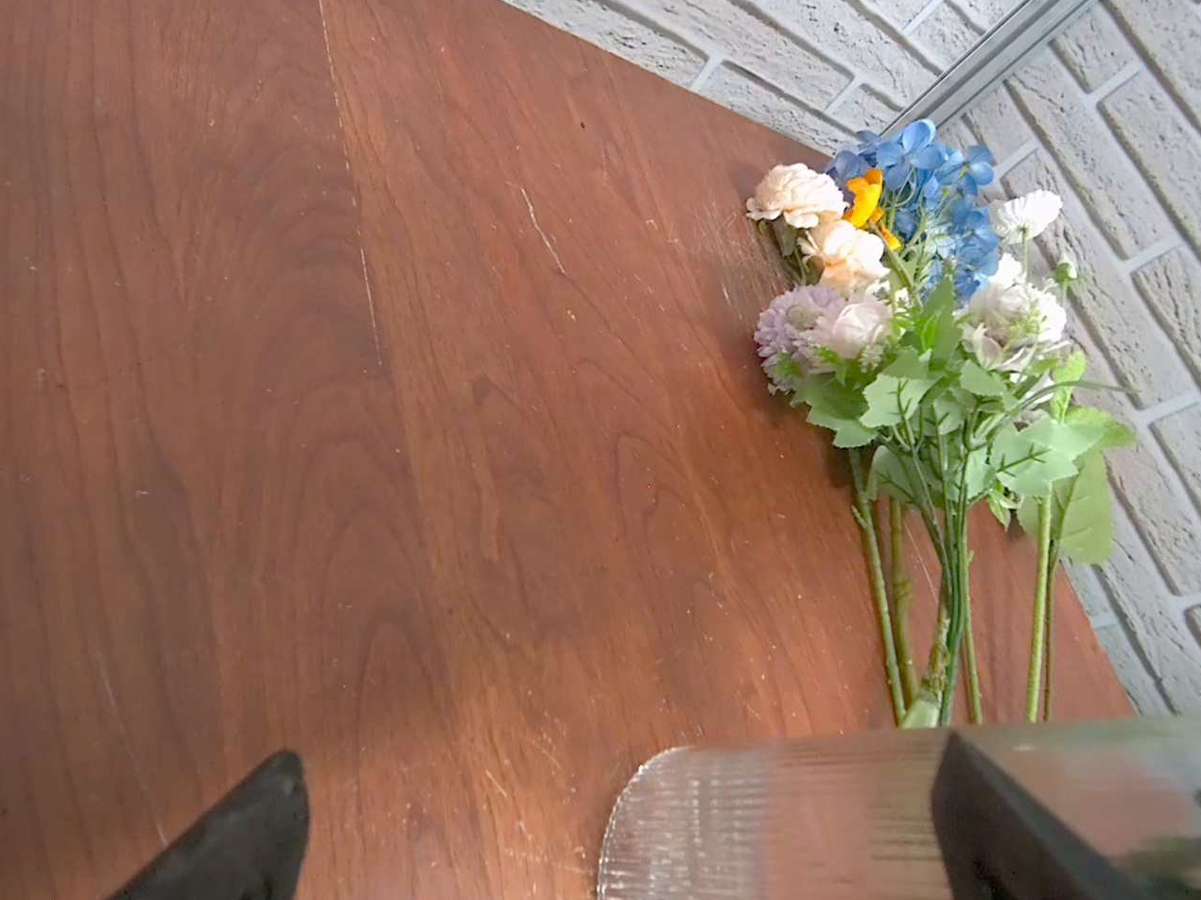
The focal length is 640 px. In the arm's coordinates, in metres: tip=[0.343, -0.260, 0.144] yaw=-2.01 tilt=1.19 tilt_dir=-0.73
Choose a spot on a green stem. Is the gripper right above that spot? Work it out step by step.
Green stem: at (863, 505)
Spot straight below the gripper: (362, 833)
Gap right in the image: about 0.275 m
Gap up in the image: about 0.178 m
Image right, in the arm's axes = (cos(yaw), sin(yaw)) = (cos(-2.01), sin(-2.01)) = (-0.425, -0.905)
Image up, in the arm's axes = (-sin(yaw), cos(yaw)) = (0.905, -0.425)
Move = gap right * image right + gap up * image up = 0.275 * (-0.425, -0.905) + 0.178 * (0.905, -0.425) = (0.044, -0.325) m
Goal = tip + move = (0.343, -0.260) + (0.044, -0.325) = (0.387, -0.585) m
Length of the move = sqrt(0.044^2 + (-0.325)^2) = 0.328 m
Lined up (within 0.02 m)? 0.328 >= 0.02, so no
